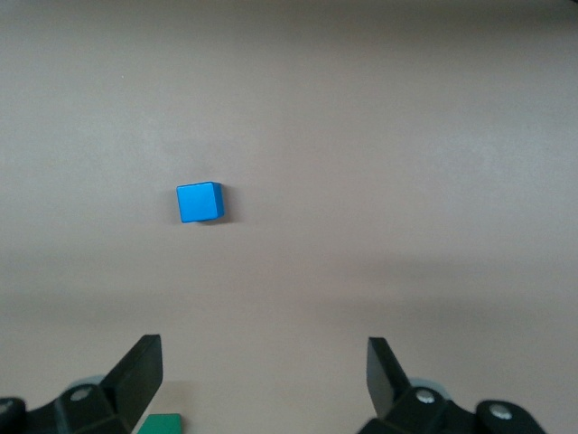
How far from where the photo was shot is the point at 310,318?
1.701ft

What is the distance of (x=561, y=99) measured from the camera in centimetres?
48.7

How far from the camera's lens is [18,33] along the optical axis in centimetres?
48.5

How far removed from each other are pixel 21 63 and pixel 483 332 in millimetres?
773

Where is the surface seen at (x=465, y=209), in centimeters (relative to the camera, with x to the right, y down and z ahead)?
(25.2, -1.3, 50.2)

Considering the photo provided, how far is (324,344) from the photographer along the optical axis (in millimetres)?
522

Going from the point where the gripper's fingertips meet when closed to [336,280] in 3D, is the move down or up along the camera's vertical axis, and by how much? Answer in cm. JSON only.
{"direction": "down", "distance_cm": 3.2}

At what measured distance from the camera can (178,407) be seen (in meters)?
0.533

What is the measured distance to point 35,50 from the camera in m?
0.487

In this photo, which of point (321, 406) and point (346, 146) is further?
point (321, 406)

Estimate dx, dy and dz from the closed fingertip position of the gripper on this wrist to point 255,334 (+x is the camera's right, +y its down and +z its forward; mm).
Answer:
(-43, 113, 358)

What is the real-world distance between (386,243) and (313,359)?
204 mm

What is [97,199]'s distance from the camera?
0.505 meters

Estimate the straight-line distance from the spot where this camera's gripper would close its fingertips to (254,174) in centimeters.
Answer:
36.0

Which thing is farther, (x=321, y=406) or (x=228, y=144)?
(x=321, y=406)

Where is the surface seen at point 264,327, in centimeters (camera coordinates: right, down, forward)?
(-4.0, 16.3, 52.1)

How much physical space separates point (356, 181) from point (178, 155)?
10.11 inches

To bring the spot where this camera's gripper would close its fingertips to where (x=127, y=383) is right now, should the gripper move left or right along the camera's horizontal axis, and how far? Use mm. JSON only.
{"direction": "left", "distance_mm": 45}

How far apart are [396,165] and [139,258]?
1.304 ft

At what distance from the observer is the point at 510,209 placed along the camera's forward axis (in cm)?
50.2

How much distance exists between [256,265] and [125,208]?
208 millimetres

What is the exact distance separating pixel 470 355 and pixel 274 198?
378 mm

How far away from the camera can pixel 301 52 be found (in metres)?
0.484

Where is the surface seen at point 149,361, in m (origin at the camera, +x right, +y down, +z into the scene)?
(-0.056, 0.056, 0.136)
